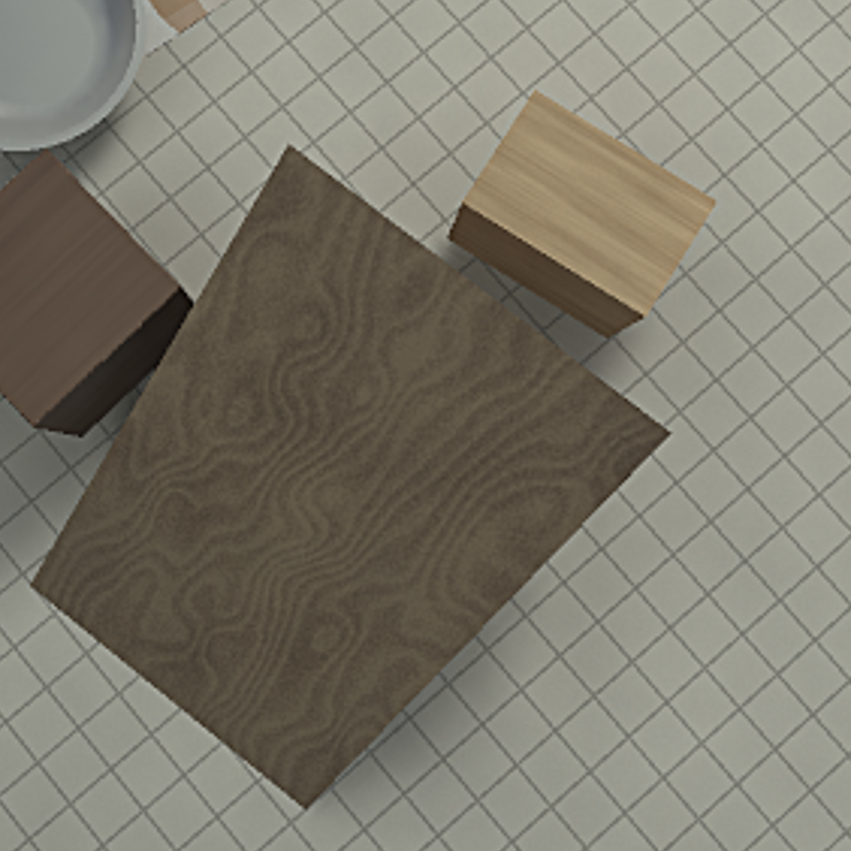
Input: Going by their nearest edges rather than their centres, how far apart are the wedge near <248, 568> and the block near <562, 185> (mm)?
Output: 29
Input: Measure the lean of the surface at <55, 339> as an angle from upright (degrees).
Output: 90
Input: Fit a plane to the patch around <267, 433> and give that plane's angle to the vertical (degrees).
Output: 55
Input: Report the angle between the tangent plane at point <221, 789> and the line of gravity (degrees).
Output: 90
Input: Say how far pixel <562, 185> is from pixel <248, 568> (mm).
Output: 137
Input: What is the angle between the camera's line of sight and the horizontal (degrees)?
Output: 84
